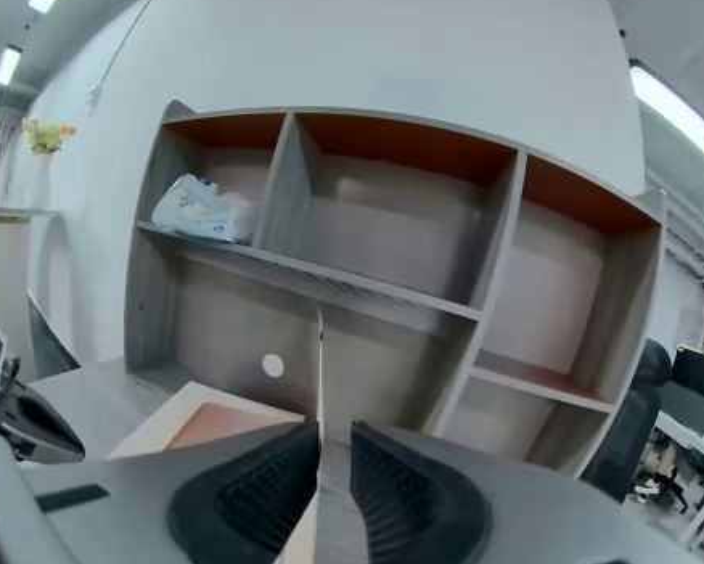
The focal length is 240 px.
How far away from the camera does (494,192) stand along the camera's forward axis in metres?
0.33

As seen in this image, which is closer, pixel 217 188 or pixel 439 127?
pixel 439 127

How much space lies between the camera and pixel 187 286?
19.97 inches

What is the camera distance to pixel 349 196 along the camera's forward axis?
0.43 metres

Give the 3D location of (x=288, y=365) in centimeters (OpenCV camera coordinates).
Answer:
(-12.8, 16.8, 45.9)

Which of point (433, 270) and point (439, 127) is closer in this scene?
point (439, 127)

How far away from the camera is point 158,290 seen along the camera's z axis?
46.6 cm

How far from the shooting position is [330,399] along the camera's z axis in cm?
44.2

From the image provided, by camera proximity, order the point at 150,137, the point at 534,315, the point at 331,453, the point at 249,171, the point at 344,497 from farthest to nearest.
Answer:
the point at 150,137 > the point at 249,171 > the point at 331,453 > the point at 534,315 > the point at 344,497

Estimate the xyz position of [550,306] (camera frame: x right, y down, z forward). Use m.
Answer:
(0.343, 0.035, 0.354)

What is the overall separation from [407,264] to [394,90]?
338 mm

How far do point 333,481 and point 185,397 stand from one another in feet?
0.99

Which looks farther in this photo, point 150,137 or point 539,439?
point 150,137

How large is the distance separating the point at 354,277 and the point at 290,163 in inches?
7.92

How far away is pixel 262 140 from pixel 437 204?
1.129ft

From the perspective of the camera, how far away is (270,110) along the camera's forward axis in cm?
31.3

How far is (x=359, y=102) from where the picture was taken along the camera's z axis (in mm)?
420

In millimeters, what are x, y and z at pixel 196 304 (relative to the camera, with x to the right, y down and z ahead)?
(-362, 48, 503)

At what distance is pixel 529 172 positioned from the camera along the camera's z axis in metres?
0.28

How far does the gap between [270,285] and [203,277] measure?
0.18 meters

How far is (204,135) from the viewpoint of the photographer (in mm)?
420

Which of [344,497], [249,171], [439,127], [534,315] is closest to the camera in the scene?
[439,127]

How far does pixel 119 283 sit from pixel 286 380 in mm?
655
